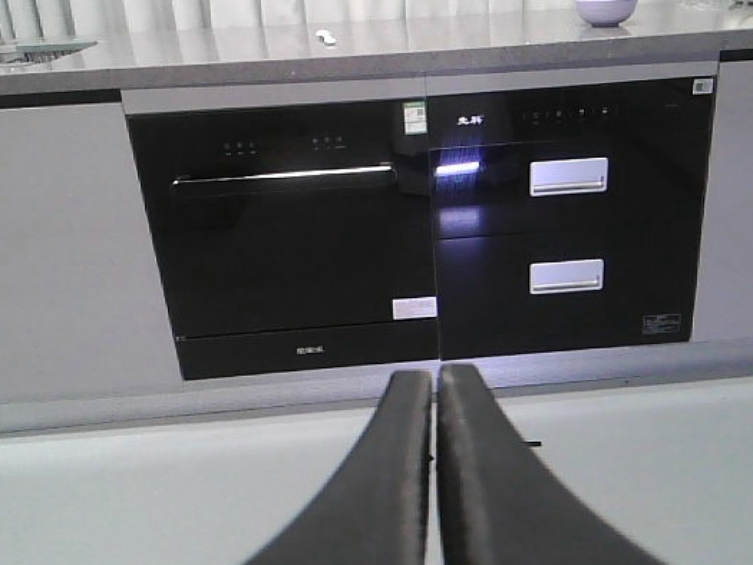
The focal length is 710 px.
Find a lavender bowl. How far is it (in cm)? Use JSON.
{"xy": [607, 7], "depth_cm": 148.1}
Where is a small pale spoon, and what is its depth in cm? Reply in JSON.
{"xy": [326, 38], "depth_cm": 156.7}
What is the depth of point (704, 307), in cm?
163.6
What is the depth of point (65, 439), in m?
1.614
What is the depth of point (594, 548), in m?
0.069
